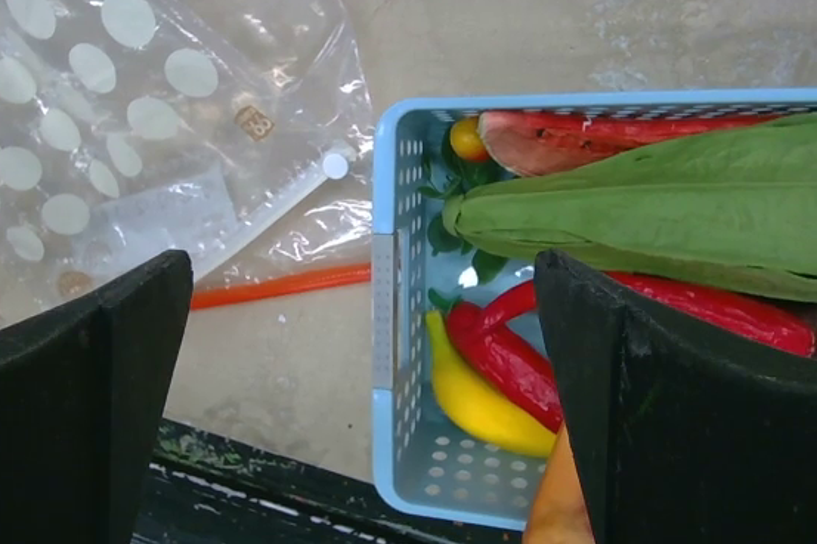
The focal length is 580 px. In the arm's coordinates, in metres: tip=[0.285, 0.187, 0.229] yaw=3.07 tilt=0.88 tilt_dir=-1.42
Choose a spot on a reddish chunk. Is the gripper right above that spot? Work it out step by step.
Reddish chunk: pixel (556, 141)
Going straight down, the gripper lands at: (443, 215)
Gap right in the image ≈ 0.056 m
Gap up in the image ≈ 0.038 m
Image right, in the arm's axes = (cos(yaw), sin(yaw)) = (cos(3.07), sin(3.07)) = (-0.997, 0.072)
Image up, in the arm's axes = (-sin(yaw), cos(yaw)) = (-0.072, -0.997)
Move = gap right × image right + gap up × image up = 0.056 × (-0.997, 0.072) + 0.038 × (-0.072, -0.997) = (-0.059, -0.034) m
Goal = tip + move = (0.285, 0.187) + (-0.059, -0.034) = (0.226, 0.153) m
Length of the move = √((-0.059)² + (-0.034)²) = 0.068 m
Lined up (within 0.02 m)? 0.068 ≥ 0.02, so no
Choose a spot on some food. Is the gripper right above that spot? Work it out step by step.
Food: pixel (652, 200)
Going straight down, the gripper lands at: (443, 215)
Gap right in the image ≈ 0.095 m
Gap up in the image ≈ 0.011 m
Image right, in the arm's axes = (cos(yaw), sin(yaw)) = (cos(3.07), sin(3.07)) = (-0.997, 0.072)
Image up, in the arm's axes = (-sin(yaw), cos(yaw)) = (-0.072, -0.997)
Move = gap right × image right + gap up × image up = 0.095 × (-0.997, 0.072) + 0.011 × (-0.072, -0.997) = (-0.096, -0.004) m
Goal = tip + move = (0.285, 0.187) + (-0.096, -0.004) = (0.189, 0.183) m
Length of the move = √((-0.096)² + (-0.004)²) = 0.096 m
Lined up (within 0.02 m)? 0.096 ≥ 0.02, so no
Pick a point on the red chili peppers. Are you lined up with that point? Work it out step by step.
Red chili peppers: pixel (511, 355)
Going straight down, the gripper lands at: (443, 215)
Gap right in the image ≈ 0.037 m
Gap up in the image ≈ -0.077 m
Image right, in the arm's axes = (cos(yaw), sin(yaw)) = (cos(3.07), sin(3.07)) = (-0.997, 0.072)
Image up, in the arm's axes = (-sin(yaw), cos(yaw)) = (-0.072, -0.997)
Move = gap right × image right + gap up × image up = 0.037 × (-0.997, 0.072) + (-0.077) × (-0.072, -0.997) = (-0.031, 0.079) m
Goal = tip + move = (0.285, 0.187) + (-0.031, 0.079) = (0.254, 0.266) m
Length of the move = √((-0.031)² + 0.079²) = 0.085 m
Lined up (within 0.02 m)? 0.085 ≥ 0.02, so no
